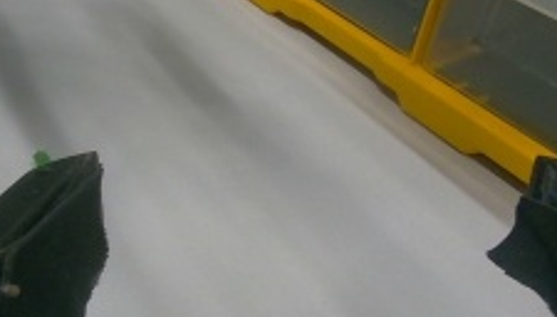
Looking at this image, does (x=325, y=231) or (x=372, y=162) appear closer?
(x=325, y=231)

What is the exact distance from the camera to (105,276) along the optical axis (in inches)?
8.60

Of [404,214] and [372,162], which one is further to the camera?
[372,162]

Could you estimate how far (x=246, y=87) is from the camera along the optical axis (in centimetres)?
33.6

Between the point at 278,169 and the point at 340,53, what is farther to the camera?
the point at 340,53

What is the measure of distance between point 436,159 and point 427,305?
0.102 m

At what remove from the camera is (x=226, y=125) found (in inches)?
12.00

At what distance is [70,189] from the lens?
83mm

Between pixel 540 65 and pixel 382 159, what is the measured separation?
3.60 inches

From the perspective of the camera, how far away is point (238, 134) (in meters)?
0.300

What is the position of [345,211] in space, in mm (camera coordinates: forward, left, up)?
(265, -32, -26)

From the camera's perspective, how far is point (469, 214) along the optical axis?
0.906 feet

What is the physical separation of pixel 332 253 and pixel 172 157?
9.7cm

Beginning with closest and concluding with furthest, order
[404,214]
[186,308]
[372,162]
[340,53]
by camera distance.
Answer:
[186,308], [404,214], [372,162], [340,53]

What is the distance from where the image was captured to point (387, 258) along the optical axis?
246mm

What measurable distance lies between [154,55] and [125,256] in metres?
0.165

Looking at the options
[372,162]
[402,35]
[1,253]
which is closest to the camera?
[1,253]

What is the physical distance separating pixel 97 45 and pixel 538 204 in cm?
31.7

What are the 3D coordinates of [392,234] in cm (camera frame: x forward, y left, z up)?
(25.9, -5.4, -3.6)

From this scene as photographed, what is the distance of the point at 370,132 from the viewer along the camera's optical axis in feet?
1.041

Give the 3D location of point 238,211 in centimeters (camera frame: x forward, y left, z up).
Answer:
(25.6, 1.9, -2.5)

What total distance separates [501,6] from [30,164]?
0.821 feet

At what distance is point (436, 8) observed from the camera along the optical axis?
1.011 feet
